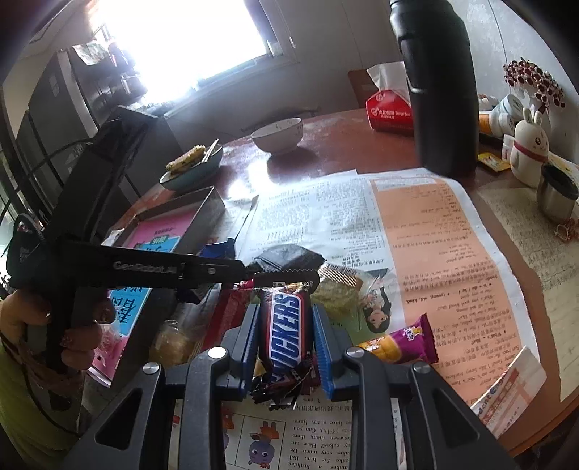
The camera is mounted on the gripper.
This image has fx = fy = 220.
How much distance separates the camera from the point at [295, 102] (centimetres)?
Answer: About 109.0 cm.
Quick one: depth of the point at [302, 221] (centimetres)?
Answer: About 25.0 cm.
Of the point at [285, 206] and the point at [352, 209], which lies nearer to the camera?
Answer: The point at [352, 209].
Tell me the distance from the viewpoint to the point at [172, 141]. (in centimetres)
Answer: About 118.7 cm.
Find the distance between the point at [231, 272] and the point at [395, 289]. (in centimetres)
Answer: About 12.6 cm.
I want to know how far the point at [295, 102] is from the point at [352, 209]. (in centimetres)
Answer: About 120.2 cm.
